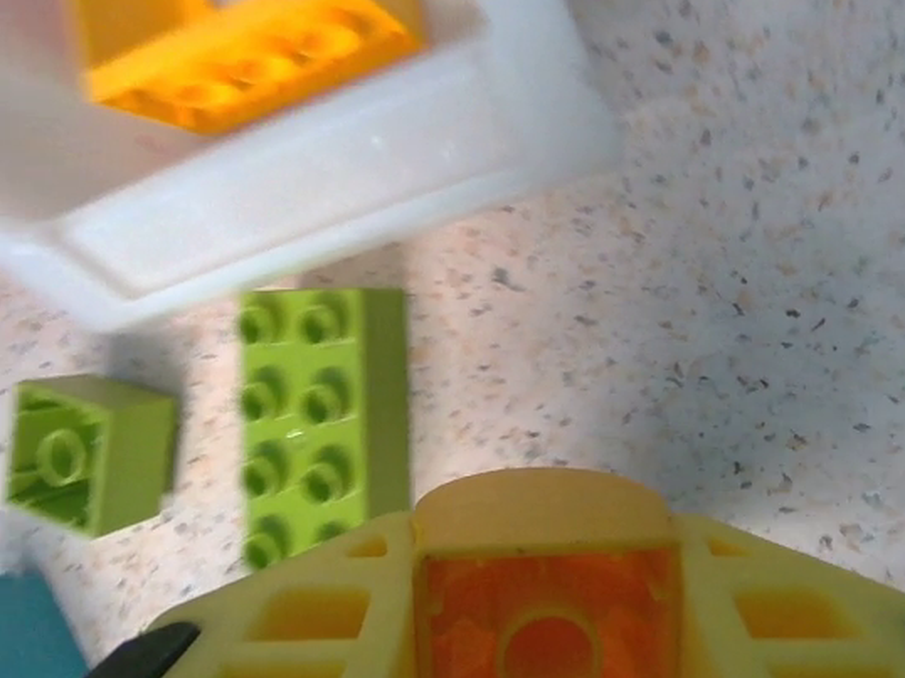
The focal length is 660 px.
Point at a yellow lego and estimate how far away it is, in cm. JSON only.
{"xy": [172, 58], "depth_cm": 13.4}
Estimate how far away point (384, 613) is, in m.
0.065
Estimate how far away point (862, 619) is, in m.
0.063
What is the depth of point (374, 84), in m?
0.102
